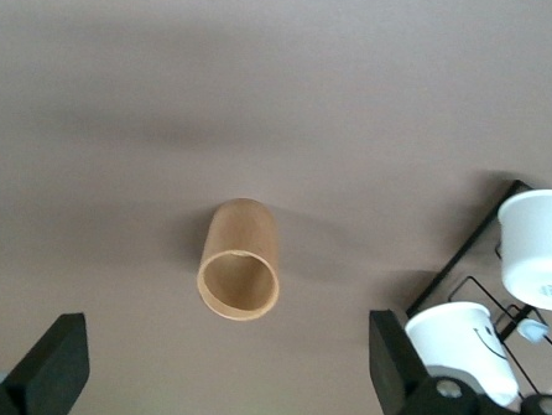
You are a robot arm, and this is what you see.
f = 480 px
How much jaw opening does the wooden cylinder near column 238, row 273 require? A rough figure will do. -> approximately 8 centimeters
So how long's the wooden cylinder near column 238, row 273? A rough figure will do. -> approximately 14 centimeters
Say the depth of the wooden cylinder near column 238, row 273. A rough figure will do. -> approximately 55 centimeters
